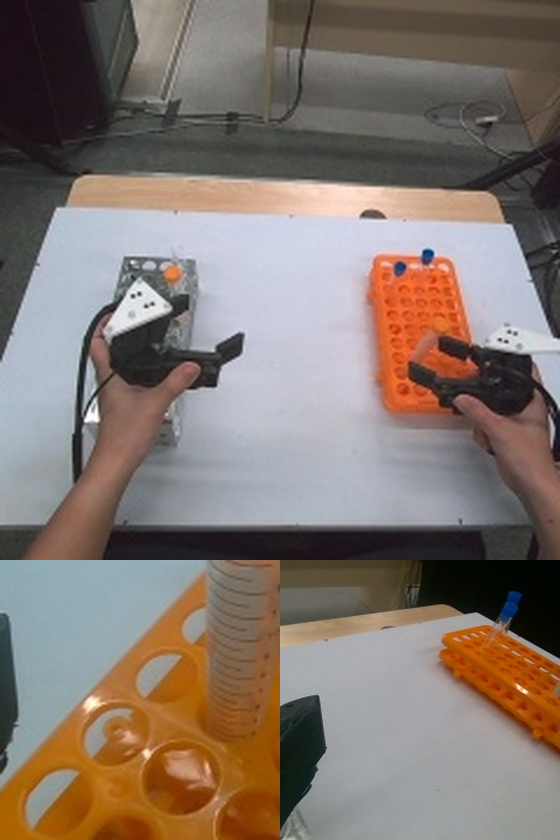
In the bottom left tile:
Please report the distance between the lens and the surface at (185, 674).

Approximately 14.0 cm.

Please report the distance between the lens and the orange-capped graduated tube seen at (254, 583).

Approximately 8.0 cm.

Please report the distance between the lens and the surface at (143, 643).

Approximately 14.9 cm.

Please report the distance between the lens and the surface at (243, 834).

Approximately 11.4 cm.

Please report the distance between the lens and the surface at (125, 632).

Approximately 22.1 cm.

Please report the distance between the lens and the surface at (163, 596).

Approximately 22.8 cm.

